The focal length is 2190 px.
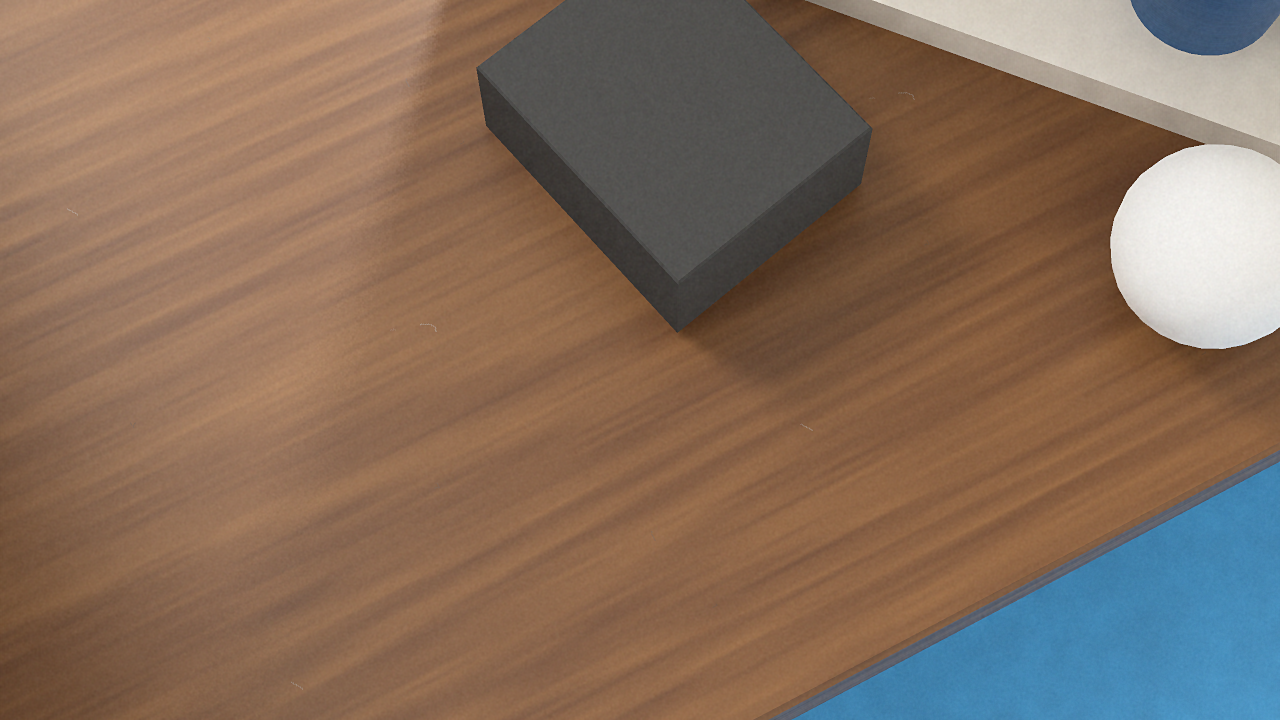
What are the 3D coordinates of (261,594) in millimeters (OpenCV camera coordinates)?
(-123, 76, 714)

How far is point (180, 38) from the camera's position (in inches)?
30.81

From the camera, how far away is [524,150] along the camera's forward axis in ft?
2.454

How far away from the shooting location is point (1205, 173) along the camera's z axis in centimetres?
69.3

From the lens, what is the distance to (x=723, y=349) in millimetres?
741

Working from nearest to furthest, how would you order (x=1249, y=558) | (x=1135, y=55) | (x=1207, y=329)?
1. (x=1207, y=329)
2. (x=1135, y=55)
3. (x=1249, y=558)

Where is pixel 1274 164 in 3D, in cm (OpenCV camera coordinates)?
(20.3, -6.3, 70.2)

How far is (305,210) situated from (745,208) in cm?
15.8

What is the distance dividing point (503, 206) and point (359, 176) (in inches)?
2.04

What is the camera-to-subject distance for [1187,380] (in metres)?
0.736

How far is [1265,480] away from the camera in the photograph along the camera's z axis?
53.42 inches

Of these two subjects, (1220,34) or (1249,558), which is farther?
(1249,558)

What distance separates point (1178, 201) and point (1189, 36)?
0.274 ft

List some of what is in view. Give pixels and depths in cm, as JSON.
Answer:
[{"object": "ball", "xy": [1202, 246], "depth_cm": 68.5}]

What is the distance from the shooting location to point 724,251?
2.323 feet

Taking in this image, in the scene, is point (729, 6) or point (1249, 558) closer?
point (729, 6)

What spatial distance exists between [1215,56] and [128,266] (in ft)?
1.253

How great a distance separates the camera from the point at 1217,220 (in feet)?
2.245
